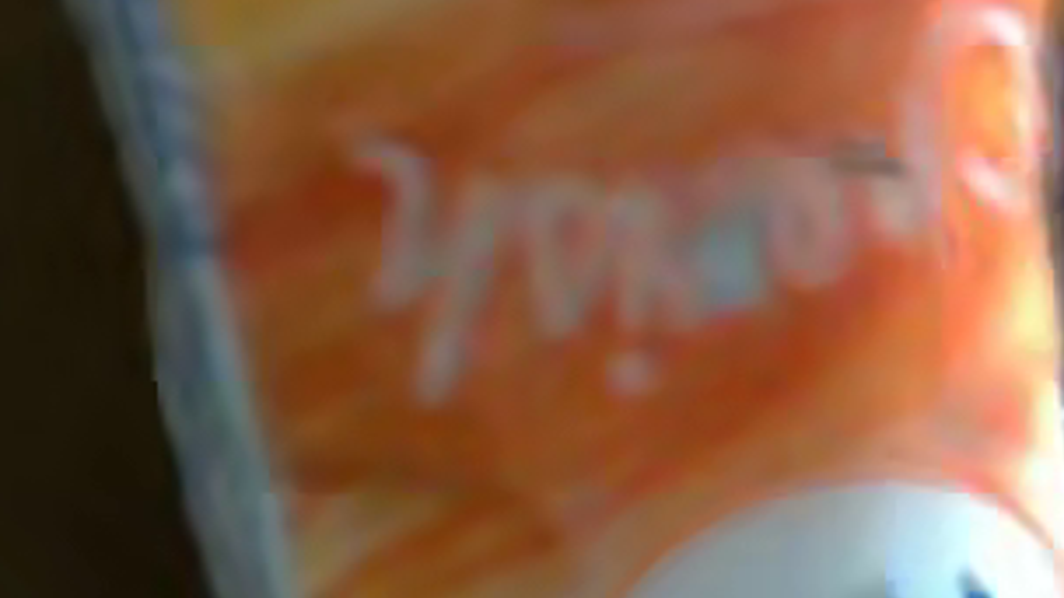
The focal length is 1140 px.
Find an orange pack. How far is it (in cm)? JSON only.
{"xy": [579, 99], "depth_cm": 6.5}
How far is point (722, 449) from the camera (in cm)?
7.0
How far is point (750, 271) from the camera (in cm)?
6.7
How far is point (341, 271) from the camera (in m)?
0.07
